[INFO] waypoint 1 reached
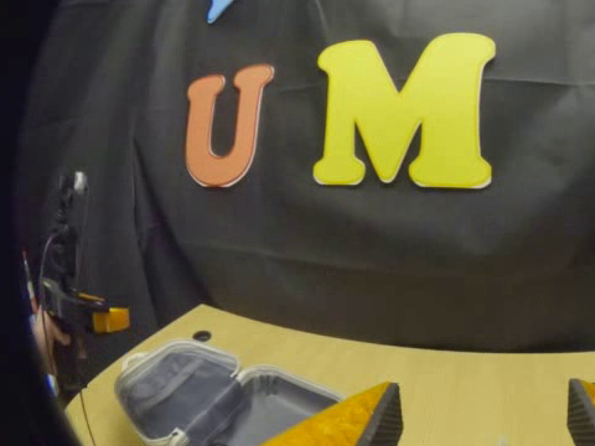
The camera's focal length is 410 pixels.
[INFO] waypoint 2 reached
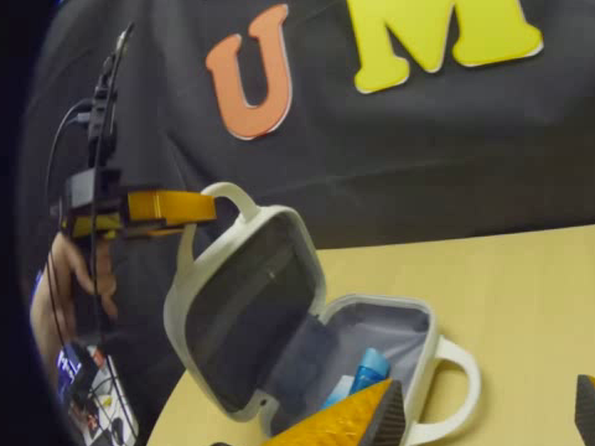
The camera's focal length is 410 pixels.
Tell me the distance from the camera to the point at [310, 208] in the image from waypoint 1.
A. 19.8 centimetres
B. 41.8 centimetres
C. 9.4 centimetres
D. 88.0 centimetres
D.
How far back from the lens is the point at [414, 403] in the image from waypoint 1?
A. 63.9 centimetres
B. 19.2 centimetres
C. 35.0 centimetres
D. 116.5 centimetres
A.
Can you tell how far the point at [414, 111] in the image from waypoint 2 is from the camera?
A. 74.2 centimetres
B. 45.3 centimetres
A.
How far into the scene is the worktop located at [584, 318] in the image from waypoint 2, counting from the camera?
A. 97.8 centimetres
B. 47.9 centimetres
B.
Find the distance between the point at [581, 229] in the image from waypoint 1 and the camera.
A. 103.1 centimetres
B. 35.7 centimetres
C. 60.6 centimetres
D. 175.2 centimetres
C.
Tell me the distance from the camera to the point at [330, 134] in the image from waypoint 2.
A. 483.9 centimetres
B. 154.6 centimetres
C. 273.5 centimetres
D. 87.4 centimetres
D.
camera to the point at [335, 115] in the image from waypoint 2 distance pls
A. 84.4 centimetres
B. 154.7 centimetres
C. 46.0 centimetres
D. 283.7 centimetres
A.
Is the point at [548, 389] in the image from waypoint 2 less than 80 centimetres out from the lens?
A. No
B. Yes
B.
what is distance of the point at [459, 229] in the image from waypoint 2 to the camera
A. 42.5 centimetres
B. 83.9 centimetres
B.
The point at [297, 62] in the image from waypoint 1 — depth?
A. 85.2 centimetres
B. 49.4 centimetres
A.
